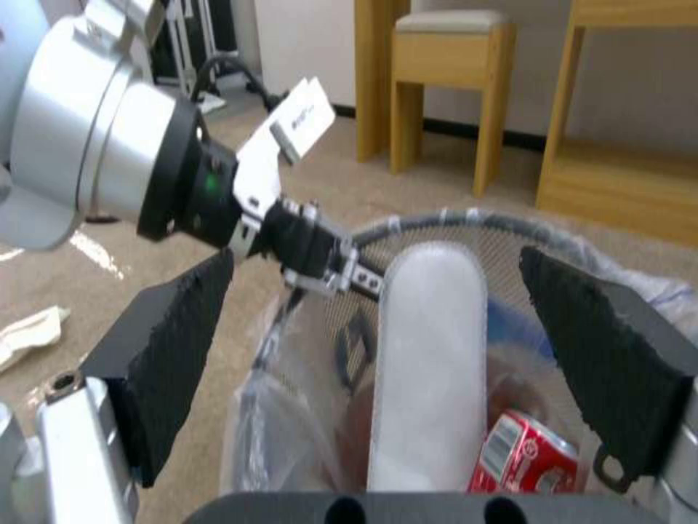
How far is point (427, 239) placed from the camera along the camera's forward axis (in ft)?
0.878

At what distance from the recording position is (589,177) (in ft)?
3.379

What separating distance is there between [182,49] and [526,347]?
106.66 inches

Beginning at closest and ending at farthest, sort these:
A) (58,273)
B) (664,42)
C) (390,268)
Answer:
(390,268), (58,273), (664,42)

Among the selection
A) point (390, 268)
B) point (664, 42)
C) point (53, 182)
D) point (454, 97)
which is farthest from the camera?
point (454, 97)

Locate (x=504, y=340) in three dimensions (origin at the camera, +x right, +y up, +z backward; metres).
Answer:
(0.118, -0.044, -0.269)

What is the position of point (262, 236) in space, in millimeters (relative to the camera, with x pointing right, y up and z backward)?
(-53, 12, -219)

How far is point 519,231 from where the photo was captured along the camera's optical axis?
0.241 metres

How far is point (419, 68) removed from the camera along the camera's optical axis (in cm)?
114.8

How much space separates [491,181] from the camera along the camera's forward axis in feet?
4.127

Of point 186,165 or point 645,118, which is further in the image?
point 645,118

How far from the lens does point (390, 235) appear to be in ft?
0.878

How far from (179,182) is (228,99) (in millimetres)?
2556

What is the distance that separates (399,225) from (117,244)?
1.105 m

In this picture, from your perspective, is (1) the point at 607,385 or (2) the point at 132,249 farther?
(2) the point at 132,249

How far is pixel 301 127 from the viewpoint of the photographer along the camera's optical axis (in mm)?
236

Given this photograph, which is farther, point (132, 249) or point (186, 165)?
point (132, 249)

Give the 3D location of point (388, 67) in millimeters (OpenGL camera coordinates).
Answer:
(163, 600, -1455)

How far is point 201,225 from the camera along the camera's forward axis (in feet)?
0.685

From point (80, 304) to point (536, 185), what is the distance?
1385mm

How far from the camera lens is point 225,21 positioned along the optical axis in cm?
262.7

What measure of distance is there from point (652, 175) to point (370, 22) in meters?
0.975

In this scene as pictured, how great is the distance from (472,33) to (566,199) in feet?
1.531
